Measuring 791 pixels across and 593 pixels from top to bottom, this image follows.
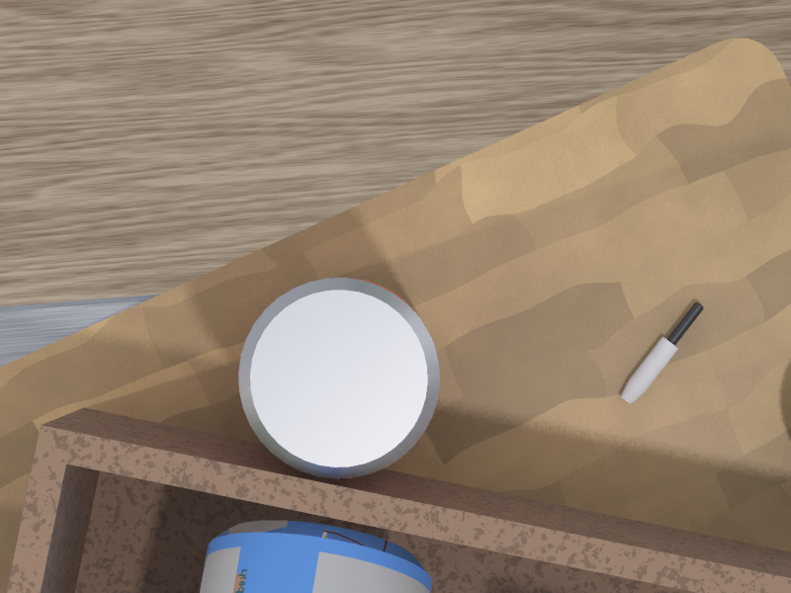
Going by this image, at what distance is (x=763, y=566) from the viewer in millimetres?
891

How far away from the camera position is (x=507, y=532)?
86.6cm

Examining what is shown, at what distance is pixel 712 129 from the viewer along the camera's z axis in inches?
38.81

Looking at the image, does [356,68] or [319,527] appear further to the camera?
[356,68]

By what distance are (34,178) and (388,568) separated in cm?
83.5

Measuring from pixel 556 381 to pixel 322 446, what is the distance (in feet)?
0.488

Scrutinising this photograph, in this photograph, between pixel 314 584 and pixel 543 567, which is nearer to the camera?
pixel 314 584

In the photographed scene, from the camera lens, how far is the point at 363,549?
86.9 cm

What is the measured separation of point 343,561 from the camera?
86.6cm

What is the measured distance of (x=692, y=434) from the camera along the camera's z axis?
986 mm

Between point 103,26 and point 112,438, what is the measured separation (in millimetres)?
822

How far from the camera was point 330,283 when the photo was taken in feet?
2.842

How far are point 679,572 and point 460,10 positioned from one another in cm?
84.0

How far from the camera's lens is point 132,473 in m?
0.866

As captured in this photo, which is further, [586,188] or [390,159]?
[390,159]

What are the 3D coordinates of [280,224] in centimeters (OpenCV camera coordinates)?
(-7.2, -4.5, 166.1)

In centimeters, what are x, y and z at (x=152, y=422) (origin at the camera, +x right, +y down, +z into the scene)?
(-9.0, 4.7, 98.2)

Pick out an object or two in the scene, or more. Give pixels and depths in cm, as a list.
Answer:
- can (339, 378): 86.4 cm
